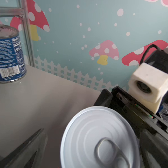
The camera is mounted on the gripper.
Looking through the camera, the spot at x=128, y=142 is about 96 mm away.
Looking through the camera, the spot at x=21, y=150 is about 72 mm away.
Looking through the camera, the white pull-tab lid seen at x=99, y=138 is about 98 mm away.
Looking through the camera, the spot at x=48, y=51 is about 731 mm away.
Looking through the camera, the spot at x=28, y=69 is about 323 mm away.
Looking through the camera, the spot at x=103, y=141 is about 96 mm away.
